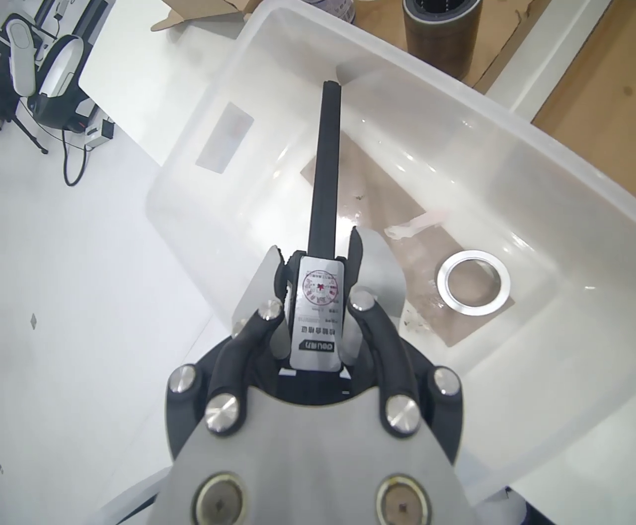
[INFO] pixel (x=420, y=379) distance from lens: 7.1 centimeters
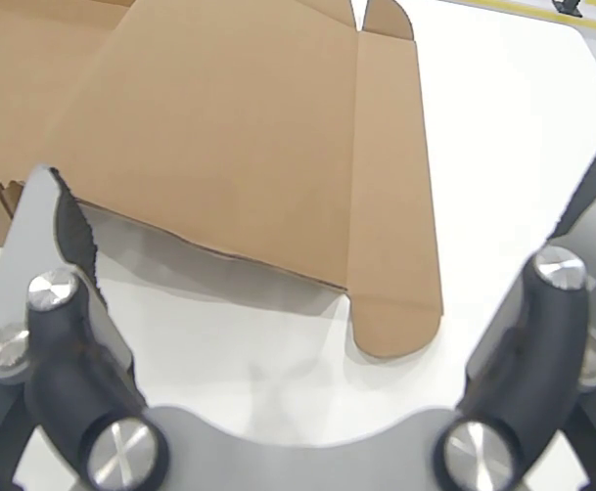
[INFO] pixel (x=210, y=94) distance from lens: 32.7 centimeters
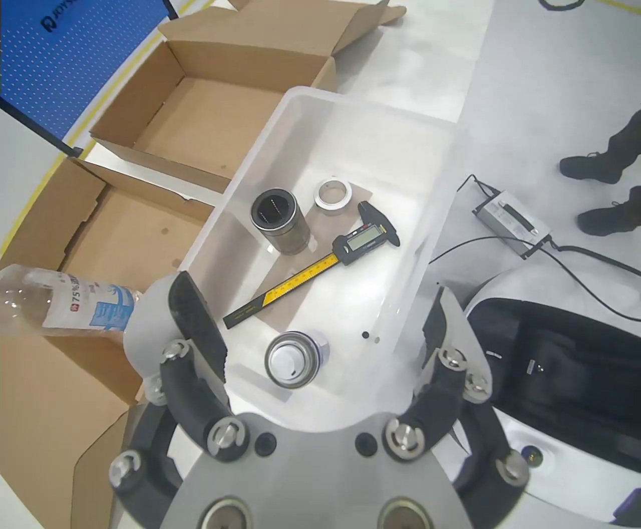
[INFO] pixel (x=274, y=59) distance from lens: 33.6 centimeters
